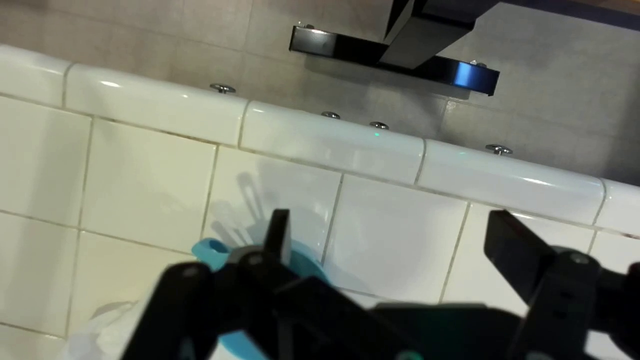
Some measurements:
Q1. Pixel x=354, y=253 is how far from the camera (inches)? Reply in plain English.
A1. The distance between the camera and pixel x=354, y=253 comes out to 13.0 inches.

Q2. Which of these two is further from the camera: pixel x=276, y=266, pixel x=586, y=130? Reply in plain English.
A2. Between pixel x=276, y=266 and pixel x=586, y=130, the greater distance from the camera belongs to pixel x=586, y=130.

Q3. Where along the depth axis is pixel x=373, y=265, counting from the camera (inches)? Reply in plain English.
A3. Seen from the camera, pixel x=373, y=265 lies at a depth of 13.0 inches.

Q4. How far does the camera sit from pixel x=604, y=154 (inches)? Reply in plain English.
A4. The estimated depth of pixel x=604, y=154 from the camera is 49.3 inches.

Q5. Estimate the distance that separates pixel x=373, y=265 and pixel x=276, y=266. Give it in inches. Reply in plain English.
A5. In the real scene, pixel x=373, y=265 and pixel x=276, y=266 are separated by 9.2 inches, point to point.

Q6. For the log: distance between pixel x=545, y=40 and pixel x=586, y=130 (inches)? Reply in plain English.
A6. Taking depth into account, pixel x=545, y=40 and pixel x=586, y=130 are 13.3 inches apart.

Q7. Estimate the camera's range to pixel x=551, y=155. Give it in inches. Reply in plain English.
A7. The estimated depth of pixel x=551, y=155 from the camera is 49.7 inches.

